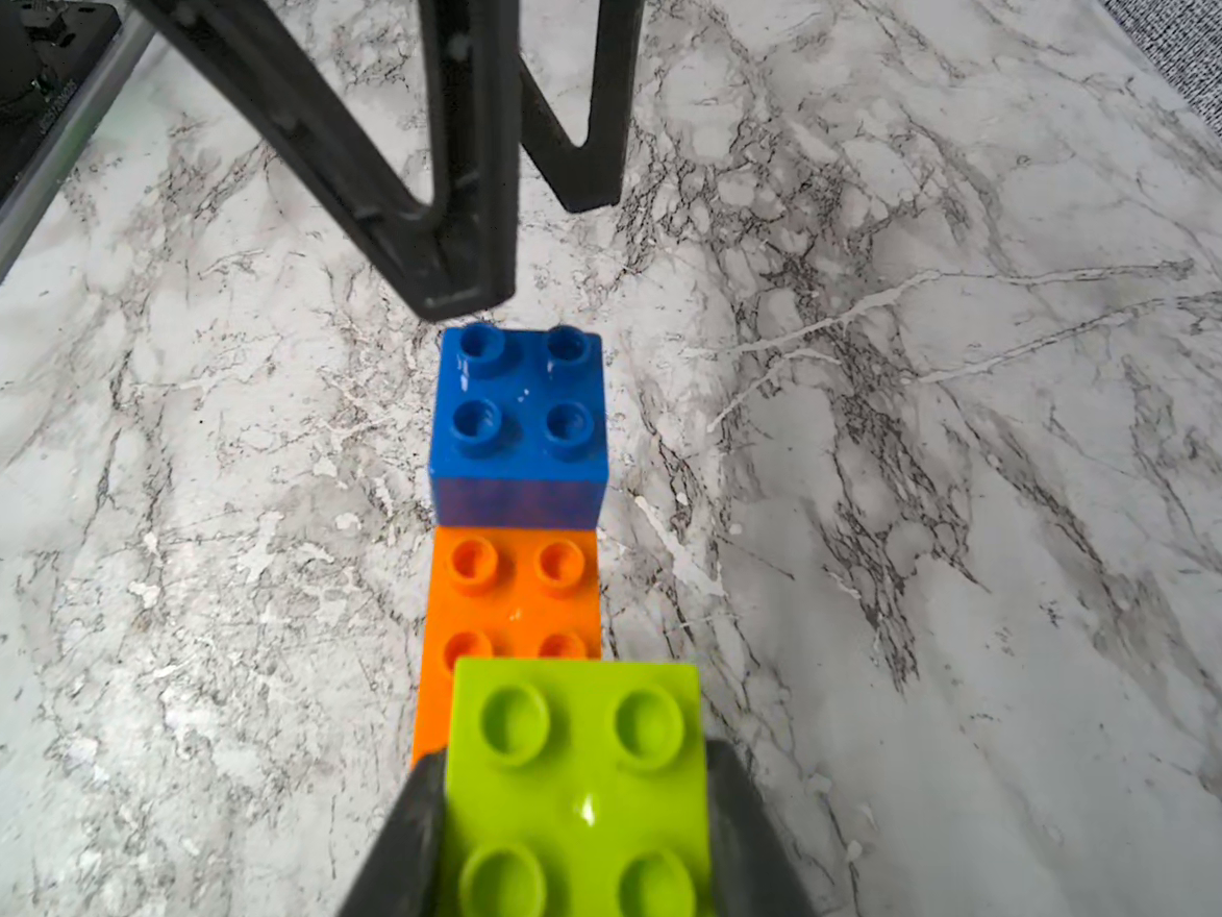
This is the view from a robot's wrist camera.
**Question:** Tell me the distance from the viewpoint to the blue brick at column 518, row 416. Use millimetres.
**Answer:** 121 millimetres

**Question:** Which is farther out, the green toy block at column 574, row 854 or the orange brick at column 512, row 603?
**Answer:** The orange brick

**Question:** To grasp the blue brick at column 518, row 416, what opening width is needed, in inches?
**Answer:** 1.2 inches

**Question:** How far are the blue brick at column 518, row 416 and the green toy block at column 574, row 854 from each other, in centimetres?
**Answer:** 6.2 centimetres

